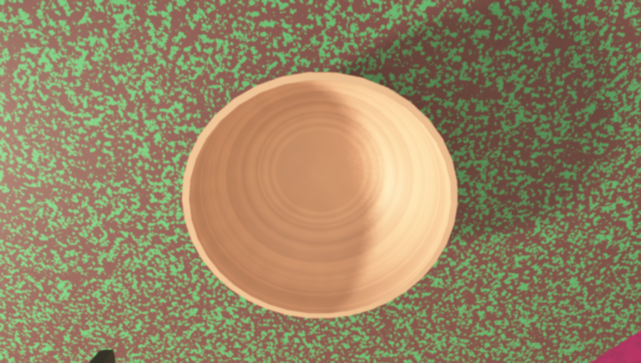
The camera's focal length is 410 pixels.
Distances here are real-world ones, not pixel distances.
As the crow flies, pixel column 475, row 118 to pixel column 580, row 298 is 14.9 cm.
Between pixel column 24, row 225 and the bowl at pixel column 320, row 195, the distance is 18.0 cm.
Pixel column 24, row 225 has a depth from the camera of 24.5 cm.
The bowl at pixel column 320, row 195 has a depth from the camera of 23.3 cm.
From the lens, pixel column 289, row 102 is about 20.0 cm away.
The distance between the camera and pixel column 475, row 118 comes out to 21.9 cm.
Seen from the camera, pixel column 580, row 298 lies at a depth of 26.8 cm.
